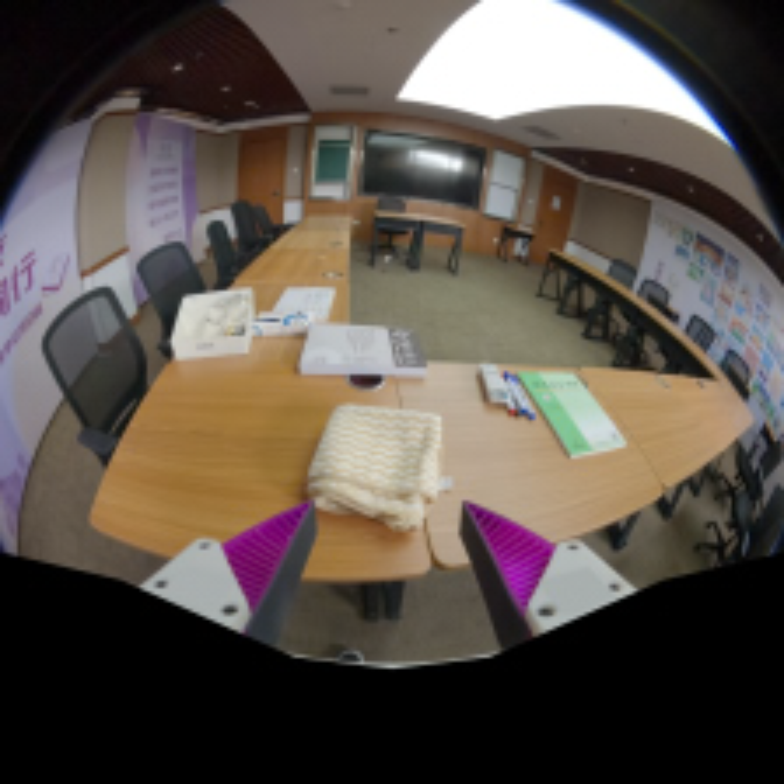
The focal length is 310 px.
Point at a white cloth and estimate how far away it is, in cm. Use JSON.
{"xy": [372, 460], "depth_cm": 43.2}
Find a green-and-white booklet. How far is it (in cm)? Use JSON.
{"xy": [582, 428], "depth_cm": 60.1}
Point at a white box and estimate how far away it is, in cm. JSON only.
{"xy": [201, 323], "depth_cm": 68.2}
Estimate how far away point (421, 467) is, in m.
0.429
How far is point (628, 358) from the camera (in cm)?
262.5
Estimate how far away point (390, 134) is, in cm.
402.7
